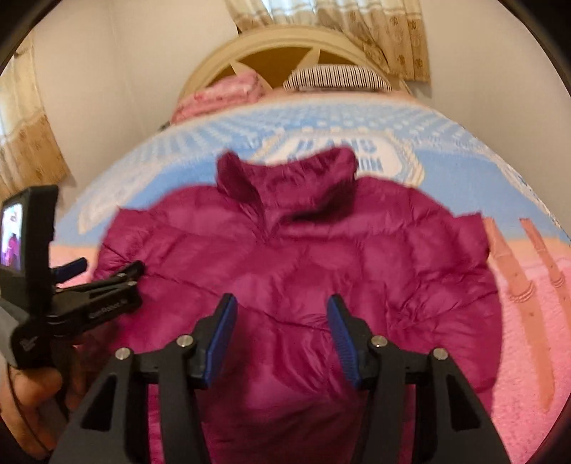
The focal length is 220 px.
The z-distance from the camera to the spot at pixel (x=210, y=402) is 10 cm.
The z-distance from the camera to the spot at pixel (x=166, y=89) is 140 cm.
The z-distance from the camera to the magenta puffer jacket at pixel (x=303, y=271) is 17 cm.
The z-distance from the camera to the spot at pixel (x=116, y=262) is 19 cm.
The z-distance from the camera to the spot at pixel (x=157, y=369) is 6 cm.
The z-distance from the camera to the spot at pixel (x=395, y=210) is 20 cm.
